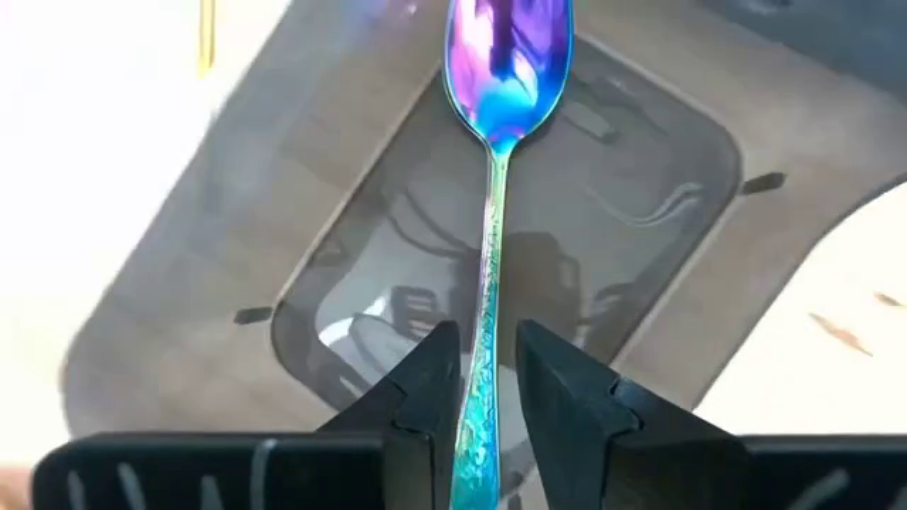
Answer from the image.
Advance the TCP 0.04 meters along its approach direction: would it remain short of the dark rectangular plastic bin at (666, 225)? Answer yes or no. yes
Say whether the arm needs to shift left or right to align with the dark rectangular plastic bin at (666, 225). right
